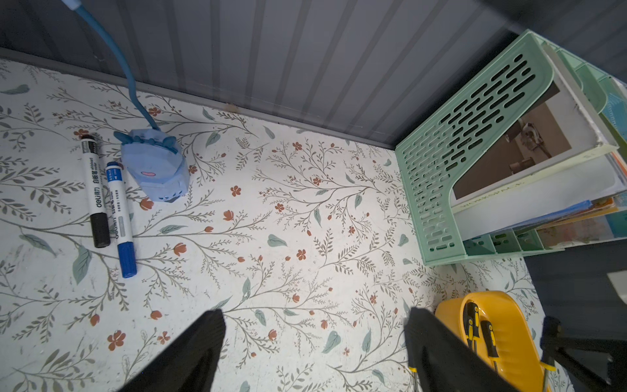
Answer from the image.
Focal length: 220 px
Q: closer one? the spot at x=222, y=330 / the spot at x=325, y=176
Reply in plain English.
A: The spot at x=222, y=330 is nearer the lens.
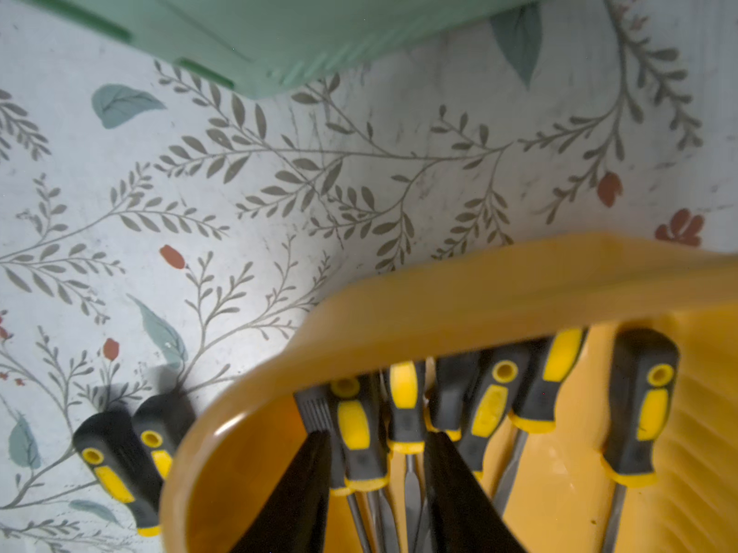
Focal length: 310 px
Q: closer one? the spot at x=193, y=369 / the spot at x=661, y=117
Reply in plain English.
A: The spot at x=661, y=117 is nearer the lens.
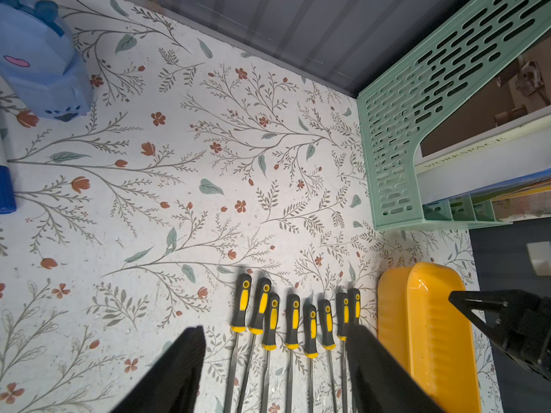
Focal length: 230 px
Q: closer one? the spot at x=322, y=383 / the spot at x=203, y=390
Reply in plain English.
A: The spot at x=203, y=390 is nearer the lens.
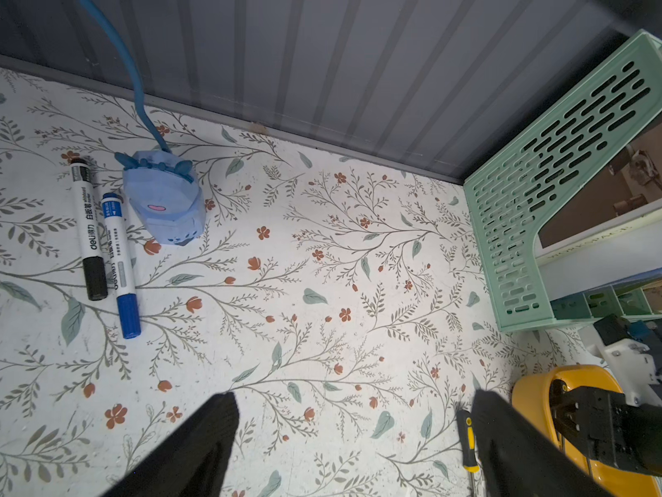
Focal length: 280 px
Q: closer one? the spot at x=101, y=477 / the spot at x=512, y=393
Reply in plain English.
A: The spot at x=101, y=477 is nearer the lens.
